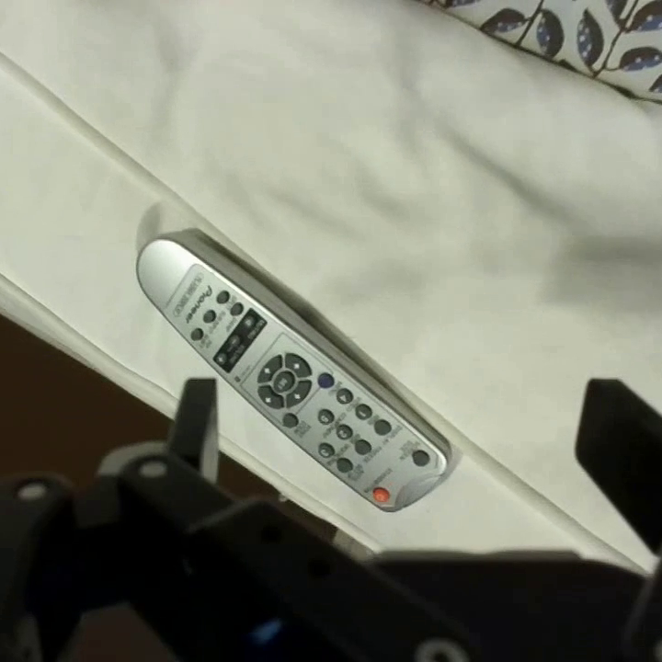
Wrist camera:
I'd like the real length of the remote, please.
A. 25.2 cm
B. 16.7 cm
B.
